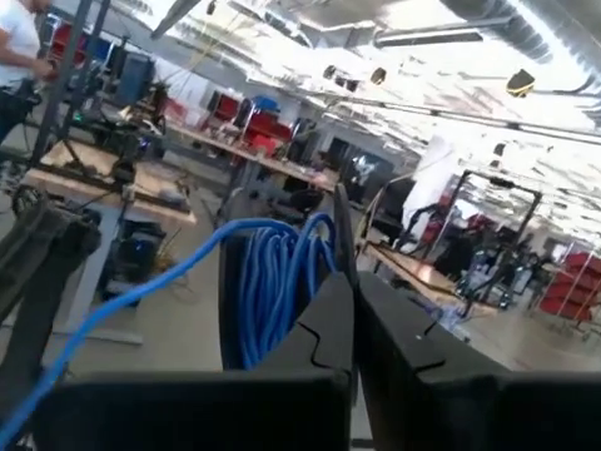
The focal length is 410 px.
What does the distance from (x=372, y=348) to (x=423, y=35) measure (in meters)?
4.444

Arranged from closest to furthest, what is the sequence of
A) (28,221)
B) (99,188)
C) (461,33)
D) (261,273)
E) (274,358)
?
(274,358) → (261,273) → (28,221) → (99,188) → (461,33)

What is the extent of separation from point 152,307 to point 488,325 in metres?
4.217

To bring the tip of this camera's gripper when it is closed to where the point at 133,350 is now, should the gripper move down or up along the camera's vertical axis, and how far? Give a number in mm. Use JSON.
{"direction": "down", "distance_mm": 679}

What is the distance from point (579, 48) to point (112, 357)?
3653 mm

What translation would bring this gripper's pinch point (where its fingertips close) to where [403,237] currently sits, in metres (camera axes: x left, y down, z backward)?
(-0.984, 0.096, -3.736)

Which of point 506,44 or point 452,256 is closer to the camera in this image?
point 506,44

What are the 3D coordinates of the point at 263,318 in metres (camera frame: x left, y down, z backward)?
(0.011, 0.029, -0.124)

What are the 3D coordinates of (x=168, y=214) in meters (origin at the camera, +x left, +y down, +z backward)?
(0.668, -0.055, -2.058)

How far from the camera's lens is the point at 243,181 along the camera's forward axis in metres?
4.860

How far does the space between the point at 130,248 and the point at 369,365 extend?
2734 mm

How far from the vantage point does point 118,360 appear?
7.060 ft

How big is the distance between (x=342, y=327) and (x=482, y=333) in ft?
17.280

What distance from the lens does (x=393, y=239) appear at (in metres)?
3.878

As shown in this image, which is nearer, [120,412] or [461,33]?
[120,412]

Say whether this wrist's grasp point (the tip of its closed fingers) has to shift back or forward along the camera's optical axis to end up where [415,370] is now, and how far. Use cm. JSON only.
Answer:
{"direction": "back", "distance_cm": 5.1}

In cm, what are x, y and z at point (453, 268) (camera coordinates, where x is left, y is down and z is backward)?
(-144.4, 40.5, -373.0)

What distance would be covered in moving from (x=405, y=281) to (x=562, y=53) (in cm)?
204.5

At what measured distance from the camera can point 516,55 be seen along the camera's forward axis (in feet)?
9.861

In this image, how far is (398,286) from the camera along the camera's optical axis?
3.558 meters

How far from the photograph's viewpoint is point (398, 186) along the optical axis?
3.877 m

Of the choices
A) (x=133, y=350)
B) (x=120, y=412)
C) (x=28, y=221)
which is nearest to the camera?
(x=120, y=412)

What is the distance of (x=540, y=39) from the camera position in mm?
2793

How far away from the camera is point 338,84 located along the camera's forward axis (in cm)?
529.9

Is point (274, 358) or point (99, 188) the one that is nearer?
point (274, 358)

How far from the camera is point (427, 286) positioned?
3.059 metres

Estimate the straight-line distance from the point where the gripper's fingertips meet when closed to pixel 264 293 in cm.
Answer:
3.0
